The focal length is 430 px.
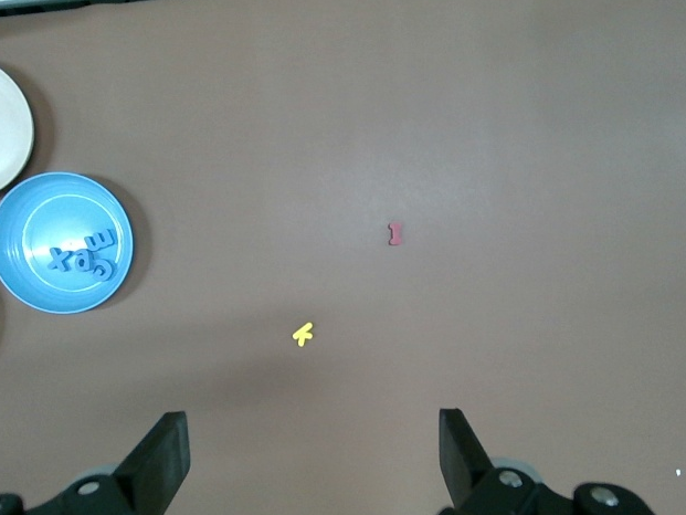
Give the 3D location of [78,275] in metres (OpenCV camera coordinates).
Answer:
(-0.383, 0.026, 0.614)

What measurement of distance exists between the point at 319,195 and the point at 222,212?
144 mm

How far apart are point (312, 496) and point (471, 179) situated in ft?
1.748

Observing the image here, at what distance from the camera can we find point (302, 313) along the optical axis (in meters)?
0.630

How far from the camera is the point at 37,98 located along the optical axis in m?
0.609

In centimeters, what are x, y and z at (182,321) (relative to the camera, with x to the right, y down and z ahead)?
(-23.5, 9.4, 62.6)

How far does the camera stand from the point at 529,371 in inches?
25.30

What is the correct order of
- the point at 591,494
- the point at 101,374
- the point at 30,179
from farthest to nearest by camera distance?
the point at 101,374, the point at 30,179, the point at 591,494

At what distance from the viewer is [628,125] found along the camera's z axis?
0.632 metres

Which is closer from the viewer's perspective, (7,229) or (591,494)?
(591,494)

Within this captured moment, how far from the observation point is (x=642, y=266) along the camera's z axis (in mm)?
641

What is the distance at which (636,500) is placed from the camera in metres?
0.095

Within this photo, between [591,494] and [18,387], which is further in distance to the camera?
[18,387]

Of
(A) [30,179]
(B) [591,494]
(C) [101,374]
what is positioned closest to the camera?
(B) [591,494]

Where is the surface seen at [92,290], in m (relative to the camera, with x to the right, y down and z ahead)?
(-0.362, 0.047, 0.612)

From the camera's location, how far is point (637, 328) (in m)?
0.644

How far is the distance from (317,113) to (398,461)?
53.2cm

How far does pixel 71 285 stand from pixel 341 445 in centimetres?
46.2

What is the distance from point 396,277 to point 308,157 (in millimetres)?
217

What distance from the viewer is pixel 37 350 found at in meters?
0.622

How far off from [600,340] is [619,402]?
10.2 centimetres

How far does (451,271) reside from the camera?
0.633 meters

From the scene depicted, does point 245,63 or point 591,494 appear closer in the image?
point 591,494
